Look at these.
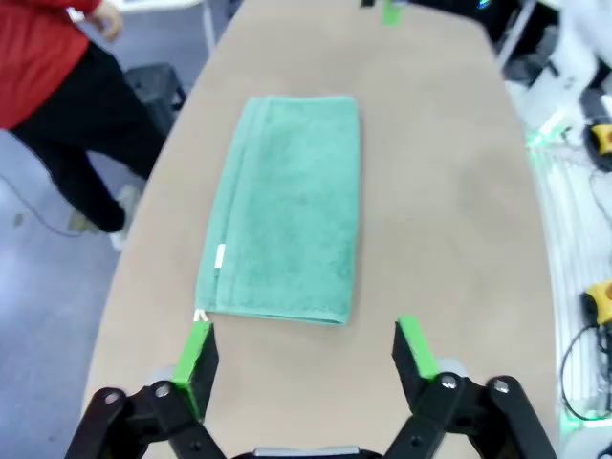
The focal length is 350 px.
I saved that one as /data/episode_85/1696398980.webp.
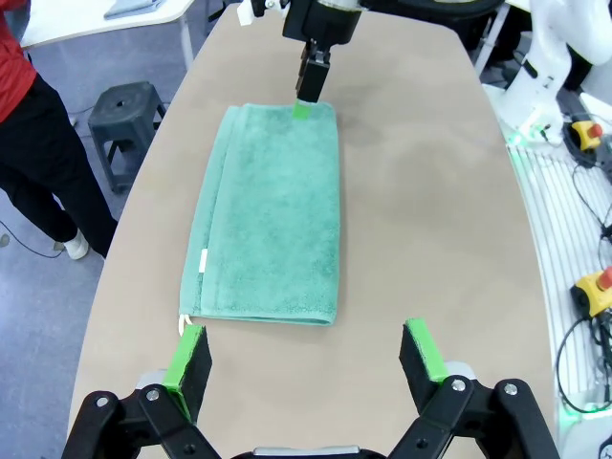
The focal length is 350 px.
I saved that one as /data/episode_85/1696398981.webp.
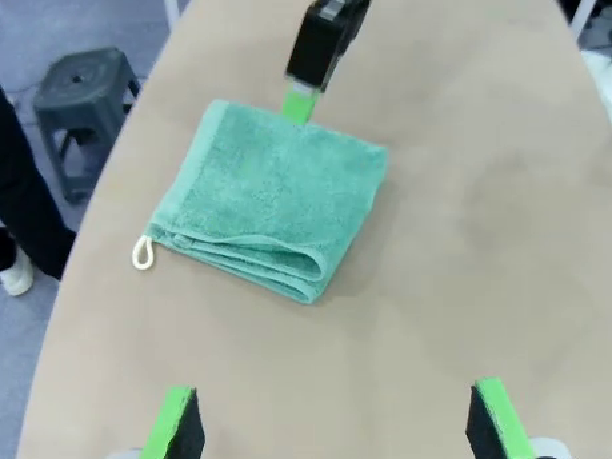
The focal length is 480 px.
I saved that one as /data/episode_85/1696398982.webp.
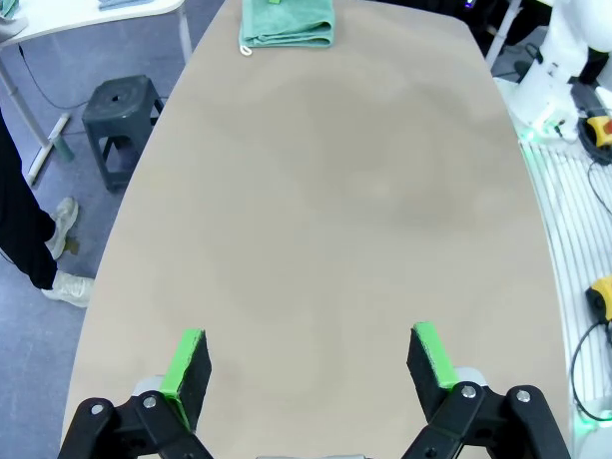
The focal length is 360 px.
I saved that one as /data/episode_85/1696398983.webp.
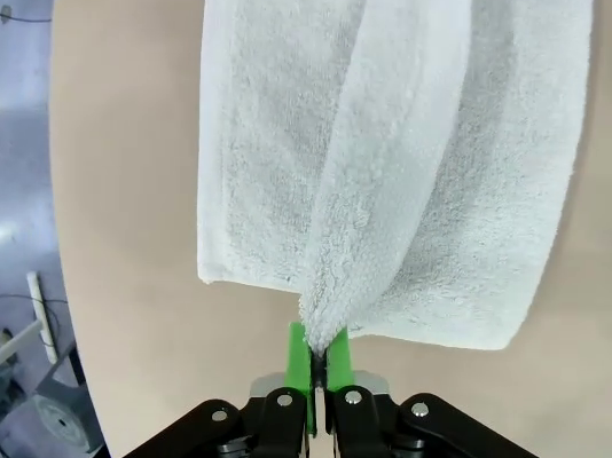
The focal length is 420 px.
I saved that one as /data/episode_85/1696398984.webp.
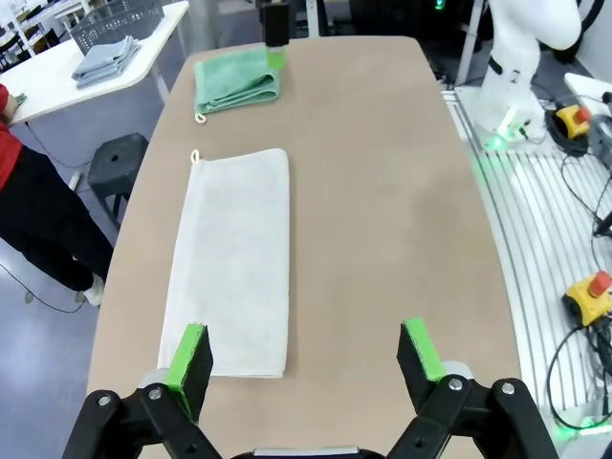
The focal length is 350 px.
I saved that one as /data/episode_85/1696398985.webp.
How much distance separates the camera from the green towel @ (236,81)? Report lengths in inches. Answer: Approximately 26.5 inches
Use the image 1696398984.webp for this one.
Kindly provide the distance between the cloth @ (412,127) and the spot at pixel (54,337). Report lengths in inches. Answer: Approximately 80.2 inches
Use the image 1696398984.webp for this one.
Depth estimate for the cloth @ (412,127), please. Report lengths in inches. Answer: Approximately 6.5 inches
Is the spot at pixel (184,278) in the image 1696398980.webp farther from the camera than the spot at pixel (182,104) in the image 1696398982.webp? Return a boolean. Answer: False
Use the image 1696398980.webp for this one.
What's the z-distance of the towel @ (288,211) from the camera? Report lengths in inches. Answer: Approximately 17.4 inches
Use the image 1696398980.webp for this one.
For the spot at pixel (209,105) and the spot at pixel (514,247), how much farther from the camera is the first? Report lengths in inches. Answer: Approximately 3.6 inches
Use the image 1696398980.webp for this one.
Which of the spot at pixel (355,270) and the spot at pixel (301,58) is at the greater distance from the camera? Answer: The spot at pixel (301,58)
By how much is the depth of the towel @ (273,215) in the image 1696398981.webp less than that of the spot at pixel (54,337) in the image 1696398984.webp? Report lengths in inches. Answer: 48.9 inches
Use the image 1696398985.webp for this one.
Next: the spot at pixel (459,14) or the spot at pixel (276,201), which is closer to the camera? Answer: The spot at pixel (276,201)
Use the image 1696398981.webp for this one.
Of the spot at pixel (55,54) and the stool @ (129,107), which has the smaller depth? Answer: The stool @ (129,107)
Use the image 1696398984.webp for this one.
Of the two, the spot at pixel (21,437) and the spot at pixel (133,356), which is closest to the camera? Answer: The spot at pixel (133,356)
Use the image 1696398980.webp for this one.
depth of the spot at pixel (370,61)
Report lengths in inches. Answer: Approximately 23.3 inches
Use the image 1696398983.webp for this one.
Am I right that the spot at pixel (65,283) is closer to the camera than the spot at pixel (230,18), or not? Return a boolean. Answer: False
